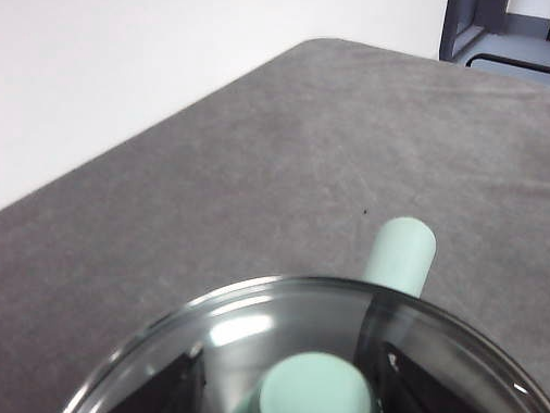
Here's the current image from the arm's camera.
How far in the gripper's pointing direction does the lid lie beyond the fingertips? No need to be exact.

7 cm.

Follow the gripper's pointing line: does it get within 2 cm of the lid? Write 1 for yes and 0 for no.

0

